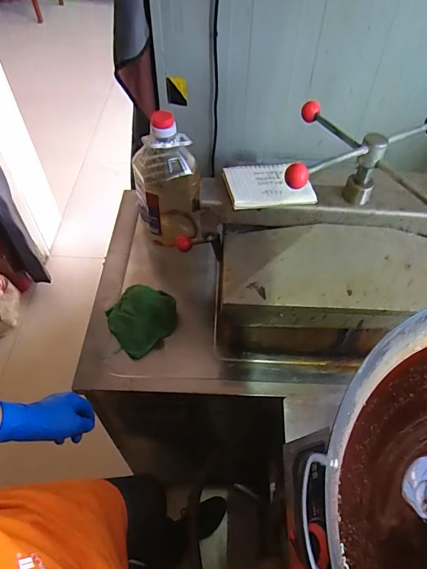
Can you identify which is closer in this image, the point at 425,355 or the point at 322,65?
the point at 425,355

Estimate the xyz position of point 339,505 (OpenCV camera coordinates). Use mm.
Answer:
(107, 187, 296)

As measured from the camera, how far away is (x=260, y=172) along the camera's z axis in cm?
71.7

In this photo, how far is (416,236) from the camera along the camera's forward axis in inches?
27.20

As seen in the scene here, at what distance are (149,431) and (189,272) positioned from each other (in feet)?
1.27

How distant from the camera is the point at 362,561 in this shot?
0.27 metres

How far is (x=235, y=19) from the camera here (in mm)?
889

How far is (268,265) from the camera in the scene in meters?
0.65

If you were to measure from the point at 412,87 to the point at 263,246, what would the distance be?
1.907 feet

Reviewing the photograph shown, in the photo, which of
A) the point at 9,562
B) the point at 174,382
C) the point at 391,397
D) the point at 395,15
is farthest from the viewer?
the point at 395,15

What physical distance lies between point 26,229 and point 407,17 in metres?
1.67

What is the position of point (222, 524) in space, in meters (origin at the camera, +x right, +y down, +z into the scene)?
(0.031, 0.816, 1.203)

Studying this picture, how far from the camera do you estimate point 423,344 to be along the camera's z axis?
41.0 centimetres

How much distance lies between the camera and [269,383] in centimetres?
69.3

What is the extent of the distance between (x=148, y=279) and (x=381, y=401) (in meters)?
0.62

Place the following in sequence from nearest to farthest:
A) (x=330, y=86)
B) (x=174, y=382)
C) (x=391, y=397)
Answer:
(x=391, y=397)
(x=174, y=382)
(x=330, y=86)

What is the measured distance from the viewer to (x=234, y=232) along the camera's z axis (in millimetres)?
724

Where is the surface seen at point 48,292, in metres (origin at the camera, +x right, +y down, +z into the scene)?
(-0.853, 0.058, 2.109)

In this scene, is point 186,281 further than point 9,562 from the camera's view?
Yes

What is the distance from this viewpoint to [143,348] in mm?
743

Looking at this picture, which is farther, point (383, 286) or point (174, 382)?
point (174, 382)

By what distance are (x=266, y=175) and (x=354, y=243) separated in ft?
0.64

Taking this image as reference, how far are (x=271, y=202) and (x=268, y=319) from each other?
19.4cm
